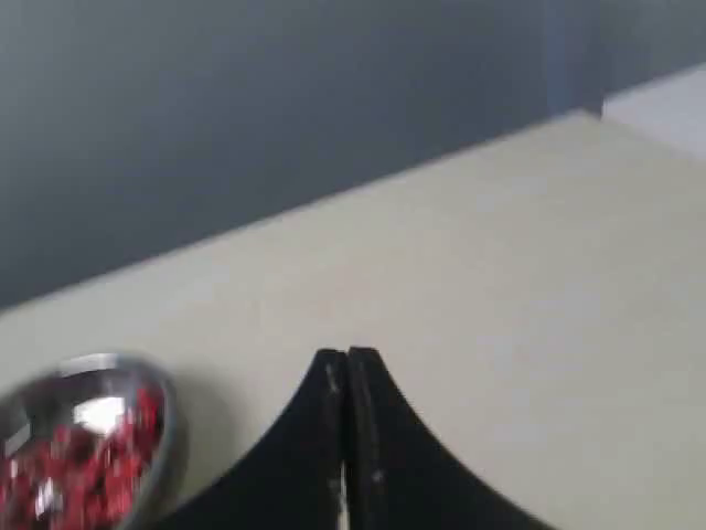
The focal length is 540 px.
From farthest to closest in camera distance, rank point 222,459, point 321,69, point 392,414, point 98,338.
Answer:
1. point 321,69
2. point 98,338
3. point 222,459
4. point 392,414

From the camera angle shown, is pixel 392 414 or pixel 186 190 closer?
pixel 392 414

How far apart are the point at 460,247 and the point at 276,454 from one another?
471mm

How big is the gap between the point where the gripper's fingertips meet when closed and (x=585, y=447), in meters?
0.250

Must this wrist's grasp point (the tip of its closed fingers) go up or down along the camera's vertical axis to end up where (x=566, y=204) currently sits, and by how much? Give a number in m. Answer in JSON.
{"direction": "up", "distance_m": 0.070}

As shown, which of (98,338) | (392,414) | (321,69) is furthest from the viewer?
(321,69)

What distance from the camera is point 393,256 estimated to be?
0.554 meters

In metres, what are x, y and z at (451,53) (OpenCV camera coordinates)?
(0.129, -0.242, 0.700)

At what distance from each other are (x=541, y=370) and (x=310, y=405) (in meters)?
0.318

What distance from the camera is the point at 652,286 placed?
16.12 inches

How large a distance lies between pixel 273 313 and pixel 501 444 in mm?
264

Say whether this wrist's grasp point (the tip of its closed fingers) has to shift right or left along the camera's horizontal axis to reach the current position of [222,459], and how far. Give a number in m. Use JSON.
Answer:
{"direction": "left", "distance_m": 0.091}

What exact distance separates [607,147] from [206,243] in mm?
505

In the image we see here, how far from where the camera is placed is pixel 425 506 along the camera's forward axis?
0.207 feet

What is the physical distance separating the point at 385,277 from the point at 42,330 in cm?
41.9

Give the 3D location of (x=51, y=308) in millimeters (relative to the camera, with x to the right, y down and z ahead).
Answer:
(-376, 83, 689)

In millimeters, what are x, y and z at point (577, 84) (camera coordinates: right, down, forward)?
(309, -216, 749)

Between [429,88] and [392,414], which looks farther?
[429,88]

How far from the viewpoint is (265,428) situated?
1.311ft

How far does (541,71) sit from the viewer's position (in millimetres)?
735

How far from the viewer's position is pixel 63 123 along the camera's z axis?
66.1 cm

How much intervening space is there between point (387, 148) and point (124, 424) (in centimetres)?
47.1

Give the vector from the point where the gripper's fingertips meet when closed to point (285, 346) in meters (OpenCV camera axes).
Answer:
(-0.058, 0.059, 0.358)

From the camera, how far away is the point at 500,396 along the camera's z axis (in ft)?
1.188

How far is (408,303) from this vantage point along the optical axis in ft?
1.571

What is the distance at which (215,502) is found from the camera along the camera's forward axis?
0.063m

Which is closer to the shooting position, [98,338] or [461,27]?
[98,338]
